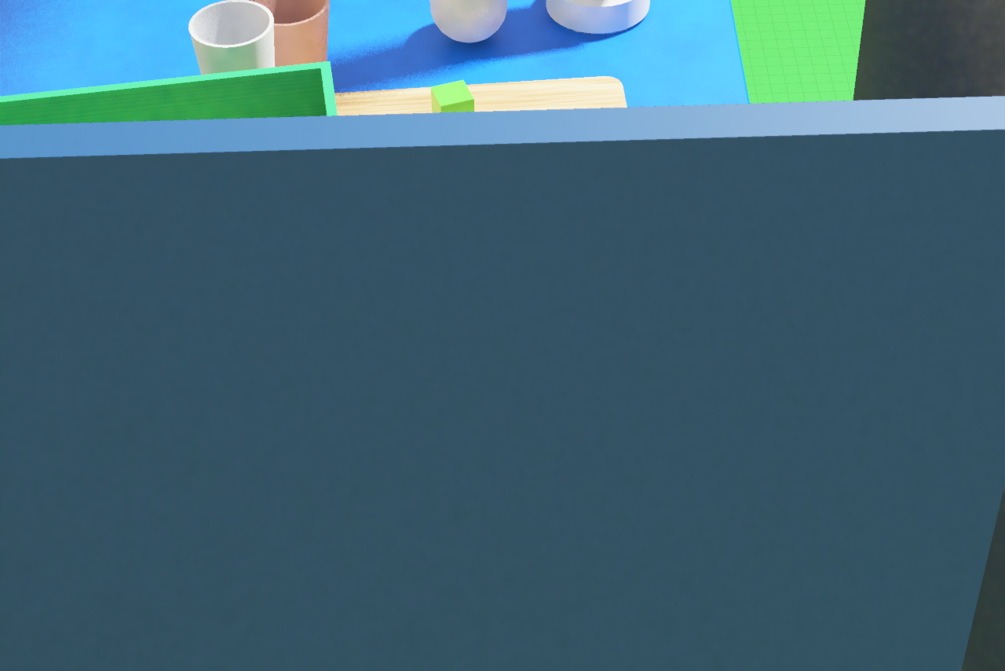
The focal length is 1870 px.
[request] how far away is the surface at <65, 106> from the camera in this shot
[reply] Somewhere near 1.38 metres.
[request] What's the camera depth reading for the surface at <310, 574>?
[reply] 0.84 metres, roughly.
[request] what depth is the surface at <206, 20> at
[reply] I'd estimate 1.47 metres.
